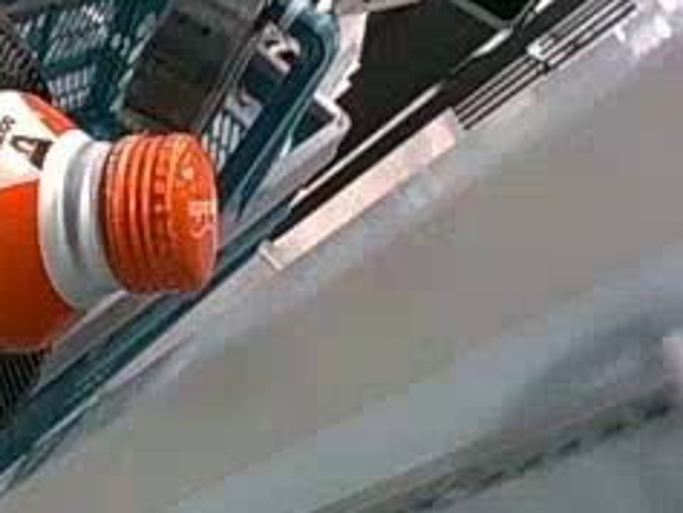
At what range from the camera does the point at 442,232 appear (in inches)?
7.48

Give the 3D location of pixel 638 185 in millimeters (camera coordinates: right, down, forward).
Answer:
(76, -19, 175)

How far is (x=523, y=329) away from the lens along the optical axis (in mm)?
200

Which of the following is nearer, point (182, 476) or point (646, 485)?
point (646, 485)

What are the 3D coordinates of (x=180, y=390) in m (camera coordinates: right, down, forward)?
(-0.063, 0.052, 0.238)

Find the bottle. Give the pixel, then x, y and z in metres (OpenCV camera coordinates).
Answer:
(15, 257), at (-0.069, 0.001, 0.124)

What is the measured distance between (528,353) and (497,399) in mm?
20

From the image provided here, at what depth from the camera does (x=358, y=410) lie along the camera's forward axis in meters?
0.22

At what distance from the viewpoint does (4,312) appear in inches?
5.04

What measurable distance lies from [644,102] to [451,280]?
0.227 feet

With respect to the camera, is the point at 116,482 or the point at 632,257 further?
the point at 116,482

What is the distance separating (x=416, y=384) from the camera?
0.21m

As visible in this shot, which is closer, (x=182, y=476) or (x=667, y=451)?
(x=667, y=451)

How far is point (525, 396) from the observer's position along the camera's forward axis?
210 mm

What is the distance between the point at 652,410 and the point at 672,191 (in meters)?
0.07

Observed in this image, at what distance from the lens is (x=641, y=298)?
0.19m

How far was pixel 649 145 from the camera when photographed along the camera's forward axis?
17.0cm

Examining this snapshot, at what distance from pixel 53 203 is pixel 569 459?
0.18m
